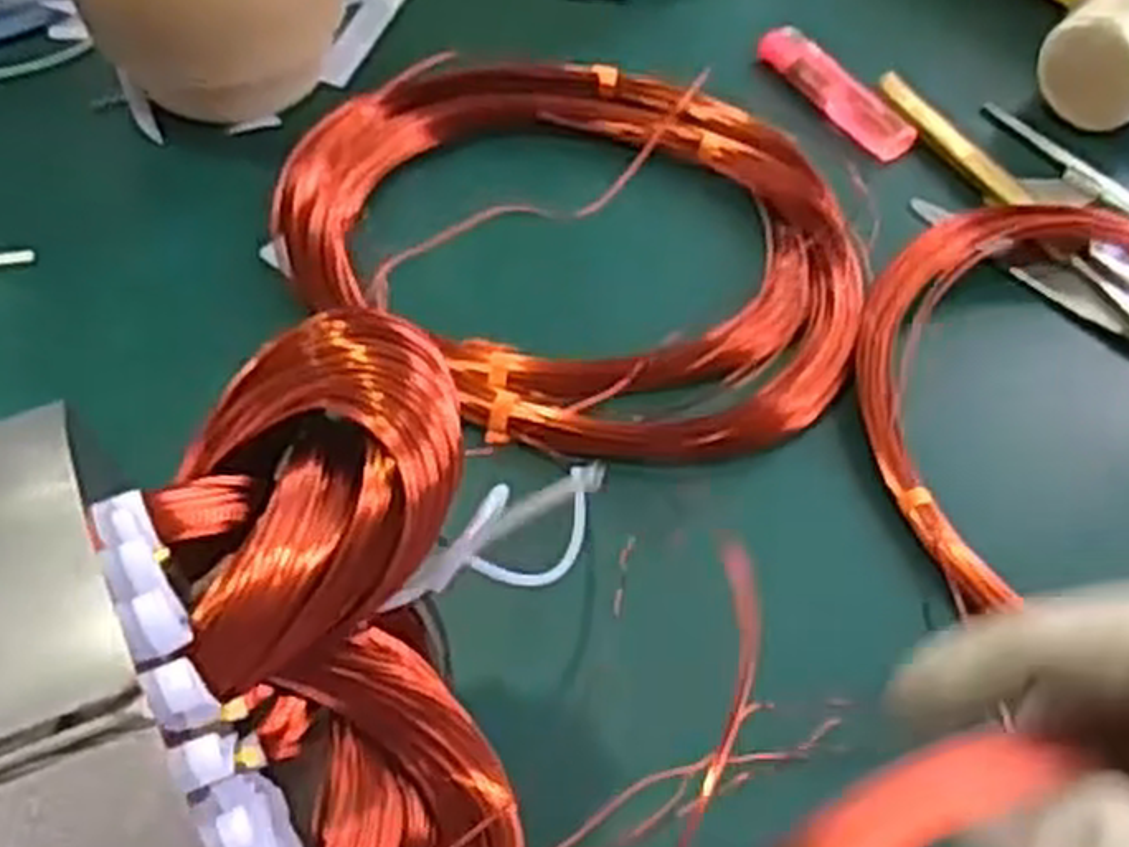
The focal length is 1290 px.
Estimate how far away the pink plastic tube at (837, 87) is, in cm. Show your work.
Opposite edges: (765, 33), (907, 155)
True size ≈ 7.8 cm
Size in the image = √((907 − 765)² + (155 − 33)²) = 187 px
Distance = focal length × true size ÷ size in the image = 1290 × 7.8 ÷ 187 = 53.8 cm
